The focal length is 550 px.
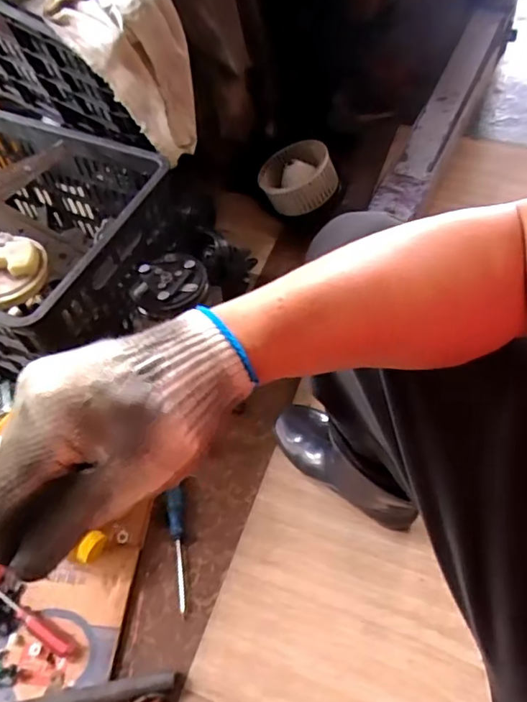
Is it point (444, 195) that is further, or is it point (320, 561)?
point (444, 195)

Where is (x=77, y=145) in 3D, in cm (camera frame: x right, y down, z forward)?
(-30.0, -33.3, 87.7)

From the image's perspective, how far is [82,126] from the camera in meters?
1.03

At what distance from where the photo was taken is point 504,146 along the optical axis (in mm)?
1316

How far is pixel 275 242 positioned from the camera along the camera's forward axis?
112.0 centimetres

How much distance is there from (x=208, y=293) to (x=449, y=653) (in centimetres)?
58.5

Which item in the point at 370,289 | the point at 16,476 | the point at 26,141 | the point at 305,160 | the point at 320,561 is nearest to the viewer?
the point at 16,476

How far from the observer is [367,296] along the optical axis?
297mm

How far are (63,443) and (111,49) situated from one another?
0.70 m

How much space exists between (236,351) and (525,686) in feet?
1.06

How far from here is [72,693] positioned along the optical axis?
2.252ft

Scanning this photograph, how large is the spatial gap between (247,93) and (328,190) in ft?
0.77

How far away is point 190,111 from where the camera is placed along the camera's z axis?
87.3 cm

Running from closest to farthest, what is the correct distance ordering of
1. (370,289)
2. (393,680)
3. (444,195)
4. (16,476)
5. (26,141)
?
(16,476) < (370,289) < (393,680) < (26,141) < (444,195)

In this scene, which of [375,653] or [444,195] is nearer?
[375,653]

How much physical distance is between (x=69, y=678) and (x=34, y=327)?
1.446 ft

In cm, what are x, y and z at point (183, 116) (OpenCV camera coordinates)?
(-13.0, -38.4, 87.4)

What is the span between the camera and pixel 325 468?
2.632ft

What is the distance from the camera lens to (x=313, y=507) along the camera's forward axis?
821mm

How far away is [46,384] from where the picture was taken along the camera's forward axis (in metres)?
0.23

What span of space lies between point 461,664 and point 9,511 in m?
0.68

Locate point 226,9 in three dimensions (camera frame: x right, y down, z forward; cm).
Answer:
(-5.8, -52.9, 81.7)

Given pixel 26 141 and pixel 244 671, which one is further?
pixel 26 141
